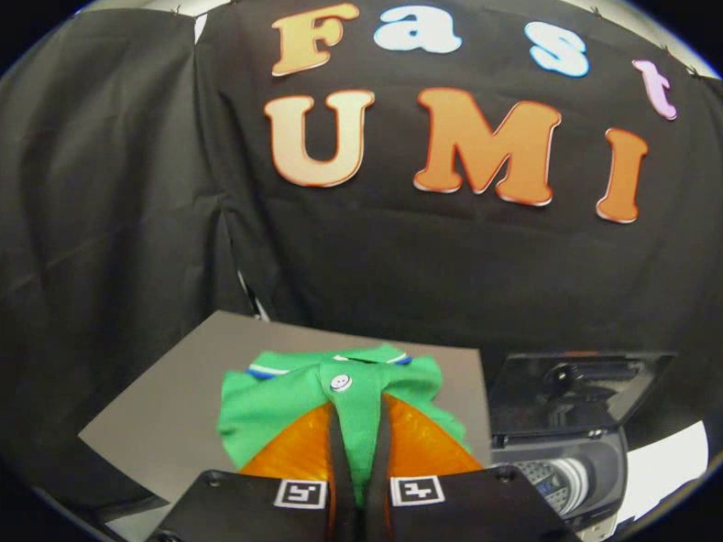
(1) What's the camera depth reading for the washing machine at column 573, row 452 in m? Tell me briefly.
Solution: 0.374 meters or so.
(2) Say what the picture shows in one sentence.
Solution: The picture shows a gripper at a green garment on a grey surface, beside a small open washing machine and in front of a black cloth with colourful letters.
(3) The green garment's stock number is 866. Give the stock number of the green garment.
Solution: 866
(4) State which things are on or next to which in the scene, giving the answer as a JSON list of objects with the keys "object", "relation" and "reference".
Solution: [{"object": "green garment", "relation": "on", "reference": "grey surface"}, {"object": "washing machine", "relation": "next to", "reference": "grey surface"}, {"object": "colourful letters", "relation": "on", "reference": "black cloth"}]
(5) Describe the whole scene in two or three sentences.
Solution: A gripper with two orange and black fingers reaches toward a bunched green garment with a white button, lying on a flat grey surface. To the right is a small machine with its dark lid open, showing a drum inside. Behind everything hangs a black cloth with colourful letters reading "Fast UMI".
